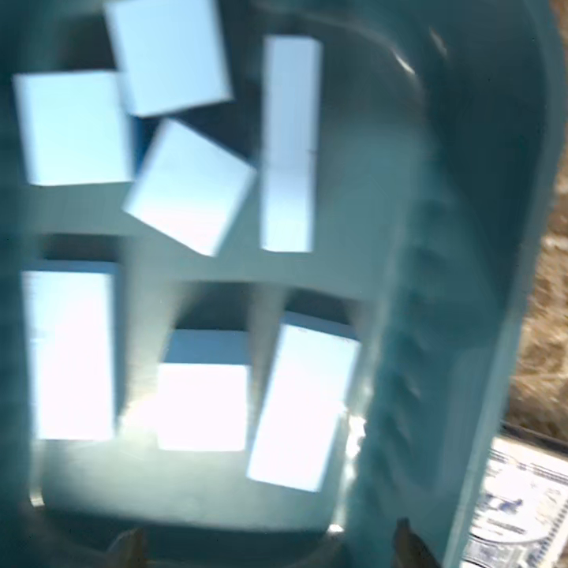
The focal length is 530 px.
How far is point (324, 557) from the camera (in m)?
0.226
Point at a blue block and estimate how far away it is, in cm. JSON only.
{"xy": [162, 24], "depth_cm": 15.3}
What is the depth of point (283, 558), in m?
0.227
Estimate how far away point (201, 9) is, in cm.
15.2
